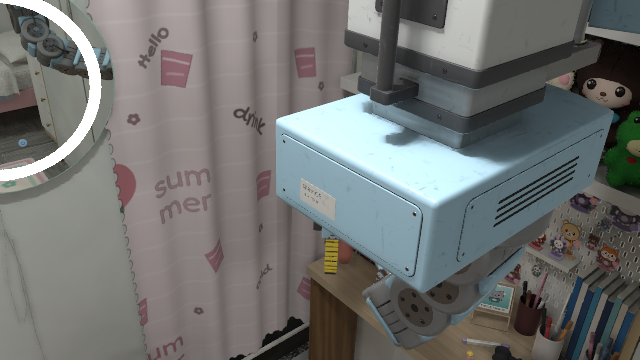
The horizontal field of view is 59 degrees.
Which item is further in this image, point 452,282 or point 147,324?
point 147,324

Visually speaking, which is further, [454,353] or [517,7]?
[454,353]

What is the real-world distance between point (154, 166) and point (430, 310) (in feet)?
3.231

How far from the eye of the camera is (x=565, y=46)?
1.679ft

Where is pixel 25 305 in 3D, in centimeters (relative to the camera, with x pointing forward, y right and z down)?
(146.9, -76.1, 32.4)

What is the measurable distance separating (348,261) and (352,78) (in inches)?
26.37

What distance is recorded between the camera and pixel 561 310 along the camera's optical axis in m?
1.778

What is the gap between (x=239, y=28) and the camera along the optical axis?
1508 mm

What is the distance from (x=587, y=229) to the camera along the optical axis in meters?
1.627

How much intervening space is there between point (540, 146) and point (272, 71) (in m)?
1.228

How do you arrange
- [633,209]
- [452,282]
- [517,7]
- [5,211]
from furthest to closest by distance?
[5,211], [633,209], [452,282], [517,7]

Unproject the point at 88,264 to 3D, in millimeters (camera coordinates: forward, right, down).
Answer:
(1544, -629, 229)

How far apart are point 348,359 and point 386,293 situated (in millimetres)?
1739

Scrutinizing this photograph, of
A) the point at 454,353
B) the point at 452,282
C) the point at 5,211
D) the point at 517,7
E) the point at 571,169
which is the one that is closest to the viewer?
the point at 517,7

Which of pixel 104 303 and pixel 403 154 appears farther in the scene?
pixel 104 303

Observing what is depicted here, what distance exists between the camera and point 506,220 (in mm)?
515

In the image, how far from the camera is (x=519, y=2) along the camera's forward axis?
1.430 ft

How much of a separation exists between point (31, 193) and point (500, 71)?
1.241m

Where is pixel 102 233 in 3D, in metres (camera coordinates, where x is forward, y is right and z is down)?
(1.534, -0.587, 0.144)

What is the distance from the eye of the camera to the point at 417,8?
459 mm

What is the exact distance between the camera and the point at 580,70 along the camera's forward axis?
137.8cm

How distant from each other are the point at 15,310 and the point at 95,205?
13.00 inches

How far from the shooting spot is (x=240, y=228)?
5.929 feet
